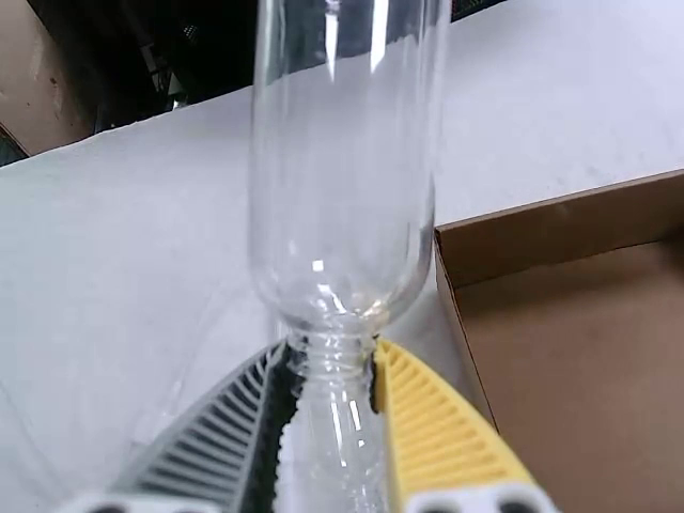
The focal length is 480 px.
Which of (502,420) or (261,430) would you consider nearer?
(261,430)

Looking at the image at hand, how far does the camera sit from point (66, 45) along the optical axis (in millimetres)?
1365

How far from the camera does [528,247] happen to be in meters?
0.27

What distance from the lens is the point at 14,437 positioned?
0.28 m

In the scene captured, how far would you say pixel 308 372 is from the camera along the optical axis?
5.05 inches

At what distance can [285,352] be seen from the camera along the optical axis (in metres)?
0.13

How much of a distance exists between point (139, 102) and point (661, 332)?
1.94 meters

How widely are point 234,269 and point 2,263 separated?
19.4 centimetres

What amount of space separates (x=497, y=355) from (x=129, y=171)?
0.33 m

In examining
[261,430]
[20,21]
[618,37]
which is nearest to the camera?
[261,430]

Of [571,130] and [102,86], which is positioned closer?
[571,130]

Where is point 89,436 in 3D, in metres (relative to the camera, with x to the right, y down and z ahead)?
(-0.142, 0.100, 0.270)

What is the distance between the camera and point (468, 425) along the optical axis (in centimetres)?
10.2

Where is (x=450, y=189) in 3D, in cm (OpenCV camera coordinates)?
(7.4, -4.7, 33.4)

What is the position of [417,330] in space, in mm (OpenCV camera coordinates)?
(42, 42, 273)

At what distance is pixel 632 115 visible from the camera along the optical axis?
34.5cm

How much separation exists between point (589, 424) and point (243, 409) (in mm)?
192

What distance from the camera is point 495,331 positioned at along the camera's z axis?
0.869ft

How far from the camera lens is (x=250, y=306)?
0.30 m

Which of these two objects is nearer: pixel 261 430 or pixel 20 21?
pixel 261 430

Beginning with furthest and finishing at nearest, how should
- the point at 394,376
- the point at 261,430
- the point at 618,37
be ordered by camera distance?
the point at 618,37
the point at 394,376
the point at 261,430

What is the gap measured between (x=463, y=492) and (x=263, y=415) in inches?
1.74

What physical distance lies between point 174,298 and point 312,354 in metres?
0.22
